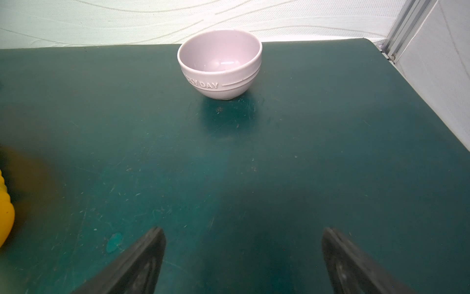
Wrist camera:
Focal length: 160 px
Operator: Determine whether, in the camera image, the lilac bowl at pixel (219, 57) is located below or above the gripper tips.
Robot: In the camera image, the lilac bowl at pixel (219, 57) is above the gripper tips.
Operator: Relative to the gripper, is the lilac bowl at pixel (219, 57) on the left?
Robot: yes
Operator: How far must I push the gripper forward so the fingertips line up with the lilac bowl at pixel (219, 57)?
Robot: 242 millimetres from the fingertips.
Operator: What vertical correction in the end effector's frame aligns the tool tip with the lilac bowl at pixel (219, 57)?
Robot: Shift 85 millimetres up.
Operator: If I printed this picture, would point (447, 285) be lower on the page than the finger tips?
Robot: Yes.
